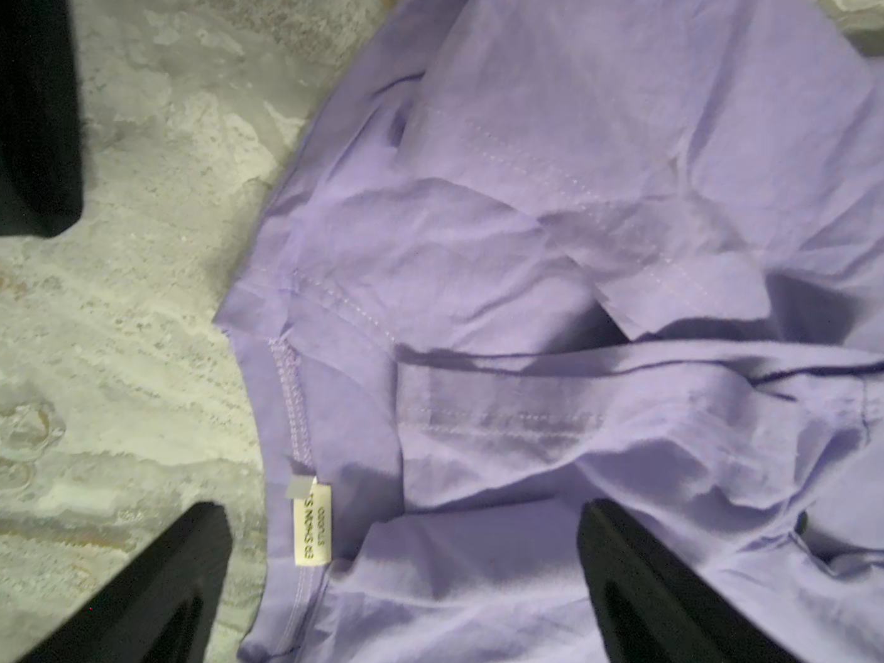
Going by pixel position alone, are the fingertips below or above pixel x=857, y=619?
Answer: Above.
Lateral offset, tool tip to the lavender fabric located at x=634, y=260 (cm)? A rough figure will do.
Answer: Right: 8 cm.
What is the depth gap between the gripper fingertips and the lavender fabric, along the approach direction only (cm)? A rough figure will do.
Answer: 7 cm.
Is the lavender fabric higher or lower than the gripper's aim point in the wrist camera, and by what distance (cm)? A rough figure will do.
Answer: Up: 3 cm.
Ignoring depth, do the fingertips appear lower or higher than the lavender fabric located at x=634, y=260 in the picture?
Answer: Lower.
